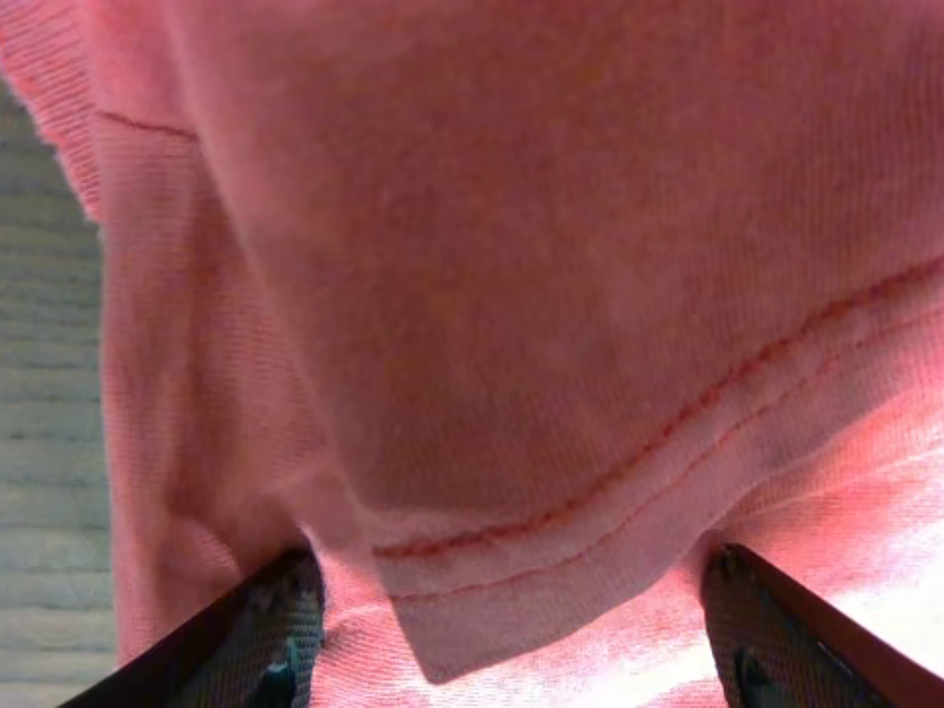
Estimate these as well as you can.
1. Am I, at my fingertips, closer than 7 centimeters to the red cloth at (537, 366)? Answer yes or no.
yes
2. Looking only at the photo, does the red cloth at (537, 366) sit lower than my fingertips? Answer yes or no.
no
